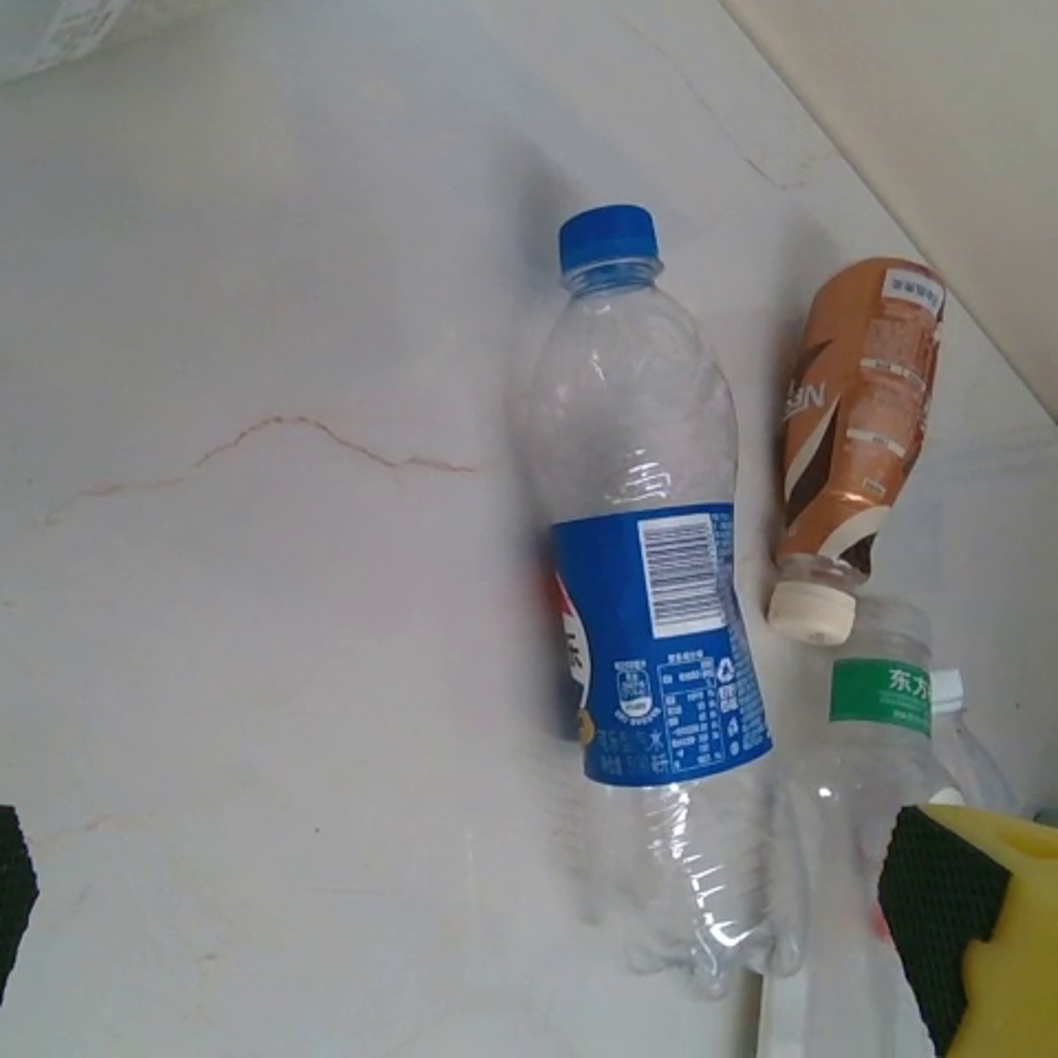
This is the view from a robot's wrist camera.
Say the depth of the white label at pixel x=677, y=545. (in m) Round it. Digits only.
0.24
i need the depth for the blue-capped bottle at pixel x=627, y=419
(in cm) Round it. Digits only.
25
